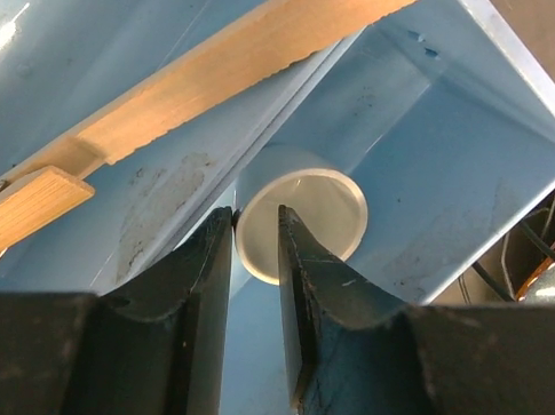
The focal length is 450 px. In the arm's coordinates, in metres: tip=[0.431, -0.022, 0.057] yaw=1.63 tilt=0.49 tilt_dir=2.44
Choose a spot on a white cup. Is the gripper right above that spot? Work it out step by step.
White cup: pixel (285, 174)
Where the gripper would land: (252, 218)
Offset right in the picture: about 0.010 m
Offset up in the picture: about 0.016 m
Picture right, in the arm's axes = (cos(yaw), sin(yaw)) = (cos(1.63), sin(1.63)) = (-0.059, 0.998)
Picture up, in the arm's axes = (-sin(yaw), cos(yaw)) = (-0.998, -0.059)
Move = offset right * picture right + offset up * picture up = 0.010 * (-0.059, 0.998) + 0.016 * (-0.998, -0.059) = (-0.017, 0.009) m
Target = tip + move = (0.431, -0.022) + (-0.017, 0.009) = (0.414, -0.013) m
Distance to move = sqrt((-0.017)^2 + 0.009^2) = 0.019 m
Lined up (within 0.02 m)? 0.019 < 0.02, so yes
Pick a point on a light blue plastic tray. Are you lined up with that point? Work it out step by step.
Light blue plastic tray: pixel (433, 105)
Where the gripper would land: (252, 218)
Offset right in the picture: about 0.077 m
Offset up in the picture: about 0.025 m
Picture right, in the arm's axes = (cos(yaw), sin(yaw)) = (cos(1.63), sin(1.63)) = (-0.059, 0.998)
Picture up, in the arm's axes = (-sin(yaw), cos(yaw)) = (-0.998, -0.059)
Move = offset right * picture right + offset up * picture up = 0.077 * (-0.059, 0.998) + 0.025 * (-0.998, -0.059) = (-0.029, 0.075) m
Target = tip + move = (0.431, -0.022) + (-0.029, 0.075) = (0.402, 0.053) m
Distance to move = sqrt((-0.029)^2 + 0.075^2) = 0.080 m
Lined up (within 0.02 m)? 0.080 >= 0.02, so no
